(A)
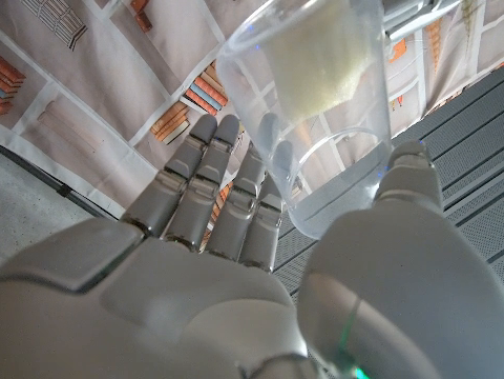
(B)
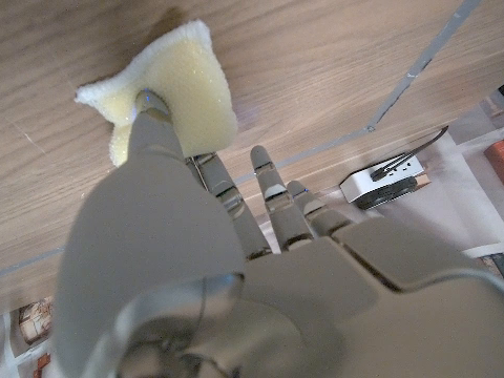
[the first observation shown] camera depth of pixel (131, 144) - 65.2 cm.
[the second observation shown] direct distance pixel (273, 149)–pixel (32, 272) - 39.2 cm.
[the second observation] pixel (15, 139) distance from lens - 11.9 cm.
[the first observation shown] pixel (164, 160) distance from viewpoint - 70.7 cm.
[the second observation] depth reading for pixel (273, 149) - 26.0 cm.
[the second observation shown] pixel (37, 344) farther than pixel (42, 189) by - 32.6 cm.
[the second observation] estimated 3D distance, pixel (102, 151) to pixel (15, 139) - 4.5 cm.
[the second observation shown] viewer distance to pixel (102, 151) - 15.5 cm.
